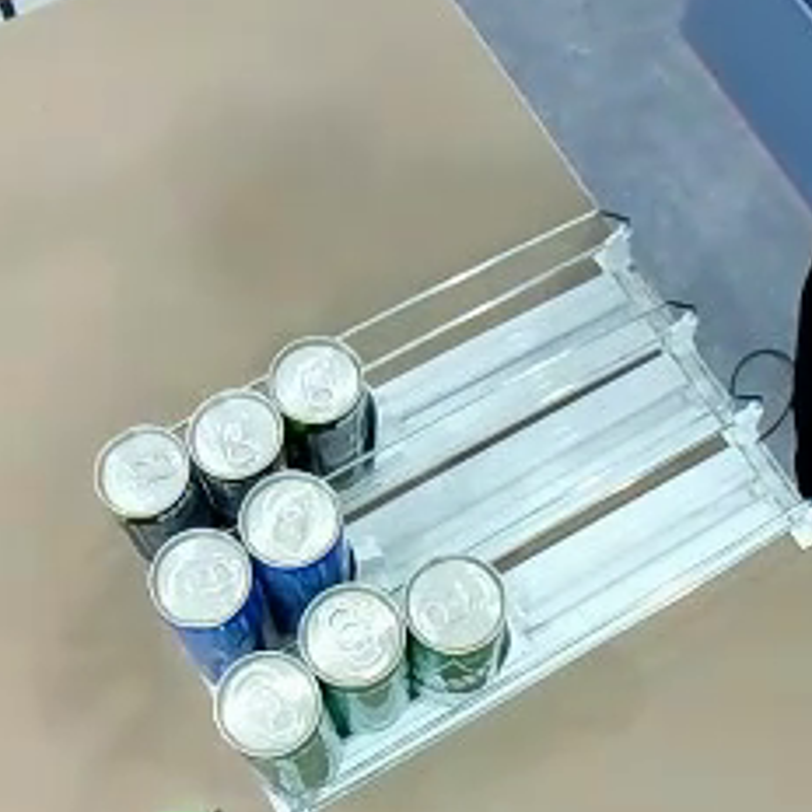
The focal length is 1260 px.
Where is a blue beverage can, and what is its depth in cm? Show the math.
Position in the image: (204, 572)
Endpoints: (169, 626), (251, 571)
Apparent span = √((251 - 169)² + (626 - 571)²) = 99 px
True span ≈ 4.9 cm
Depth = focal length · true span / apparent span = 1260 · 4.9 / 99 = 62.4 cm
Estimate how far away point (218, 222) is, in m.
0.840
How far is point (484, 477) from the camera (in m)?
0.781
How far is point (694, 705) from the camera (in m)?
0.743
